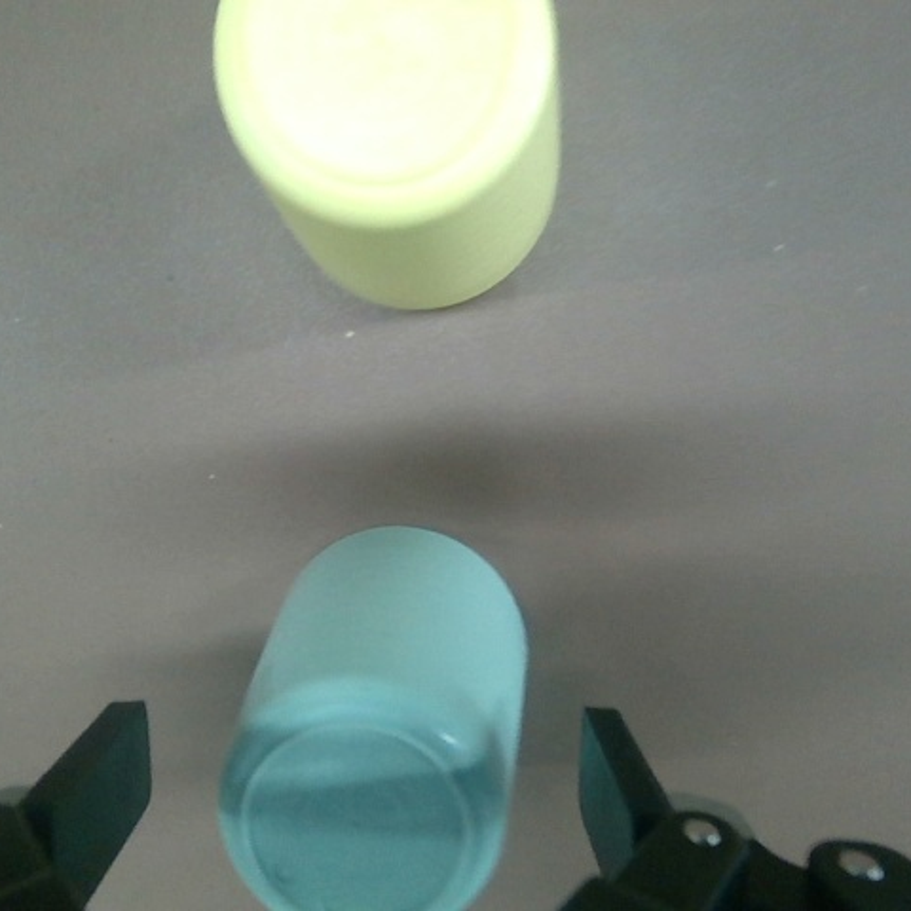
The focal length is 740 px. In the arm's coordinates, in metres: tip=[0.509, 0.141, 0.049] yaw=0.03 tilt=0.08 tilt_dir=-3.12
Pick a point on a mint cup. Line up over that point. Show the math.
Mint cup: pixel (378, 731)
Going straight down, the gripper lands at: (372, 725)
Offset right in the image ≈ 0.005 m
Offset up in the image ≈ 0.014 m
Image right, in the arm's axes = (cos(yaw), sin(yaw)) = (cos(0.03), sin(0.03)) = (1.000, 0.030)
Image up, in the arm's axes = (-sin(yaw), cos(yaw)) = (-0.030, 1.000)
Move = offset right × image right + offset up × image up = 0.005 × (1.000, 0.030) + 0.014 × (-0.030, 1.000) = (0.005, 0.014) m
Goal = tip + move = (0.509, 0.141) + (0.005, 0.014) = (0.514, 0.155) m
Distance to move = √(0.005² + 0.014²) = 0.015 m
Already lined up (within 0.02 m)? 0.015 < 0.02, so yes
